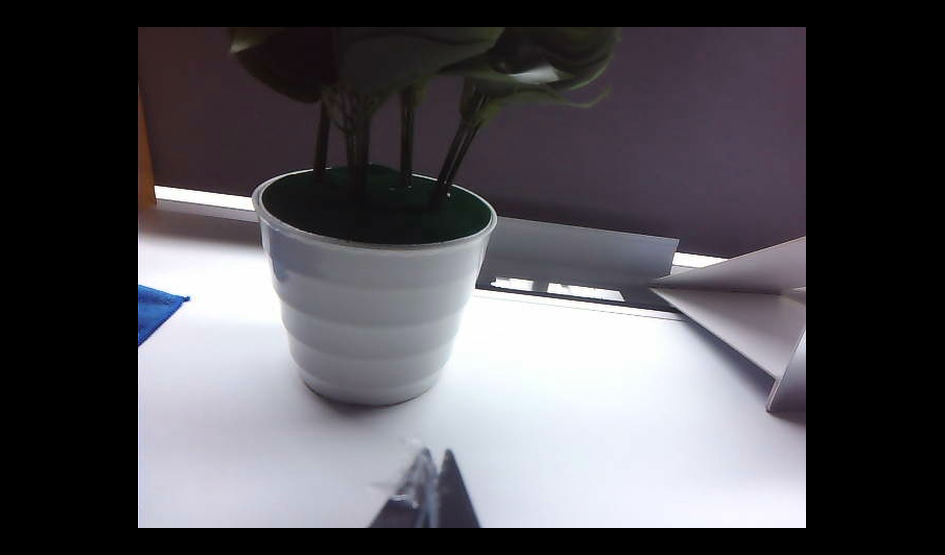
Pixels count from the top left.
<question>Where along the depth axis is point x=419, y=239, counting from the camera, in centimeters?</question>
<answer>32.8 cm</answer>
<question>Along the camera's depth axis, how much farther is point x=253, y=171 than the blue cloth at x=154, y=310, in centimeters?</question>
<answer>20.8 cm</answer>
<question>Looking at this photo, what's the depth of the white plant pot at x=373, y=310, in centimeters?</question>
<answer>28.8 cm</answer>
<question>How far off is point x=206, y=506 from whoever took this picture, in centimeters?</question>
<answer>25.3 cm</answer>
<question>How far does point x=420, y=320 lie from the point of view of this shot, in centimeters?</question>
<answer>30.4 cm</answer>
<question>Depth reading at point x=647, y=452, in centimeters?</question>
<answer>33.4 cm</answer>
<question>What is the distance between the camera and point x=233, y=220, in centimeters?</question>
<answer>60.1 cm</answer>
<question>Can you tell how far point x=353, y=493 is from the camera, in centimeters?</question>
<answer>27.3 cm</answer>
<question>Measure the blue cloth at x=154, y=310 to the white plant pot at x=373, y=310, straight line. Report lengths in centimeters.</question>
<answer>23.9 cm</answer>
